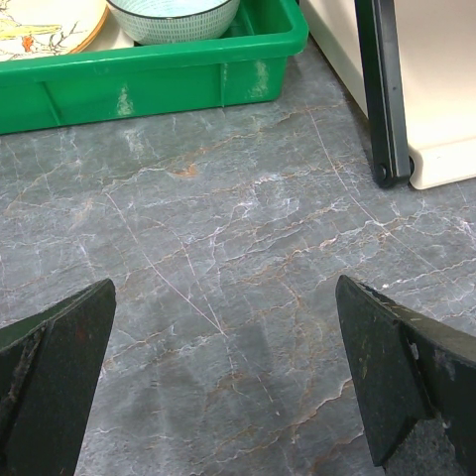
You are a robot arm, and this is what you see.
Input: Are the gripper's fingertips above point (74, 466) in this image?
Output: Yes
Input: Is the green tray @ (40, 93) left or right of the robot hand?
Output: Left
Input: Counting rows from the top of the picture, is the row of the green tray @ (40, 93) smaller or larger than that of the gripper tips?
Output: Smaller
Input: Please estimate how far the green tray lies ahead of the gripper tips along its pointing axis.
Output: 16.5 cm
